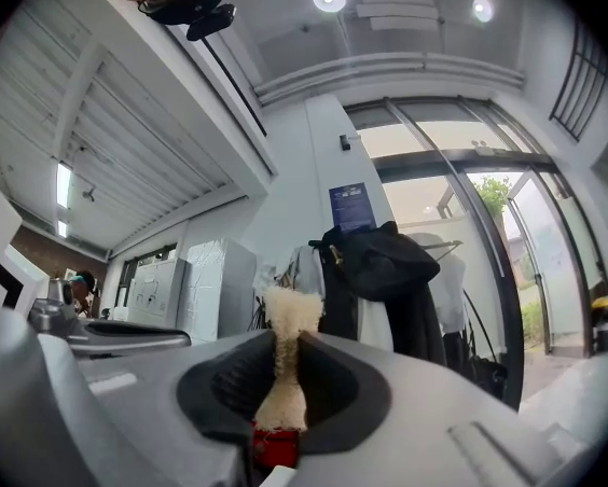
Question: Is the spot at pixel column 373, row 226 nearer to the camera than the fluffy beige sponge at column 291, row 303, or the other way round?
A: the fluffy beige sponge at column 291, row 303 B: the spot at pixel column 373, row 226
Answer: A

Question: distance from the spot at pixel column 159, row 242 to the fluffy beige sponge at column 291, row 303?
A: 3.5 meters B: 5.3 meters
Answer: A

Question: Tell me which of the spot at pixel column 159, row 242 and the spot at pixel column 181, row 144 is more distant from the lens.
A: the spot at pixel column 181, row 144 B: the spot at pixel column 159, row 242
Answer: B

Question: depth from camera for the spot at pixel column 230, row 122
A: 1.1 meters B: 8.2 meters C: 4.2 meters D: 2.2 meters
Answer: A

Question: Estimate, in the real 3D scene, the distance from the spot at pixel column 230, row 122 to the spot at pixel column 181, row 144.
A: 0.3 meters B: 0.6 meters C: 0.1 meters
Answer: B

